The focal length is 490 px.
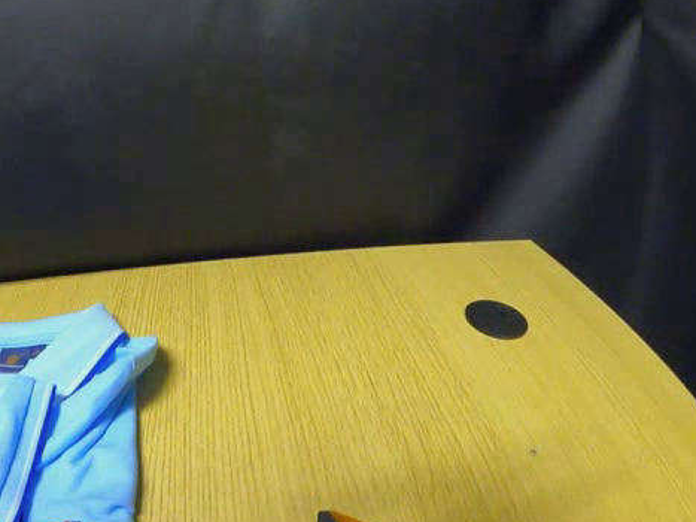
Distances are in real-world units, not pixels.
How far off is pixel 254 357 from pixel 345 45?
30.2cm

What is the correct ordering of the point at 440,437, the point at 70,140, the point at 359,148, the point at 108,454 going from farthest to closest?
the point at 359,148 → the point at 70,140 → the point at 440,437 → the point at 108,454

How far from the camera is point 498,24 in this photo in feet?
1.399

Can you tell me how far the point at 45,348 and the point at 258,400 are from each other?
0.542 ft

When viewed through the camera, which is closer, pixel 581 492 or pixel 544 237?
pixel 581 492

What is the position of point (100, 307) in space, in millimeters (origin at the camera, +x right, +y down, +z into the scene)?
(-185, 38, 322)

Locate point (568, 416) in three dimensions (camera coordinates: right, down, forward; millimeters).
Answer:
(160, 108, 288)

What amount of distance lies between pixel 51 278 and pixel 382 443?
339mm

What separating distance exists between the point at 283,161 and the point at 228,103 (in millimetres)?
77

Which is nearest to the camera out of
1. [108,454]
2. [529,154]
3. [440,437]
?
[108,454]

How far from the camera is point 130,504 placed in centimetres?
18.1

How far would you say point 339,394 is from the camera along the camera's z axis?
28.7cm

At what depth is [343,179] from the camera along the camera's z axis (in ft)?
1.463

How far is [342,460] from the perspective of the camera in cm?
23.8

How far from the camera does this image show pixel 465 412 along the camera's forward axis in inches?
11.12

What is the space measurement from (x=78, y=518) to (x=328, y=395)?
0.549 ft

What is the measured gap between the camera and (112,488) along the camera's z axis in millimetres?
182

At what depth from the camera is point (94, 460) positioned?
0.646ft

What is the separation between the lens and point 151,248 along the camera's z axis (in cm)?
40.7

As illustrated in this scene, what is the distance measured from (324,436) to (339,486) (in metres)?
0.038

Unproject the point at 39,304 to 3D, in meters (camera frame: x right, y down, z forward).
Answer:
(-0.256, 0.037, 0.337)

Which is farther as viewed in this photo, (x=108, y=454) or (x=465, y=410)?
(x=465, y=410)

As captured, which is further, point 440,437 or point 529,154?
point 529,154
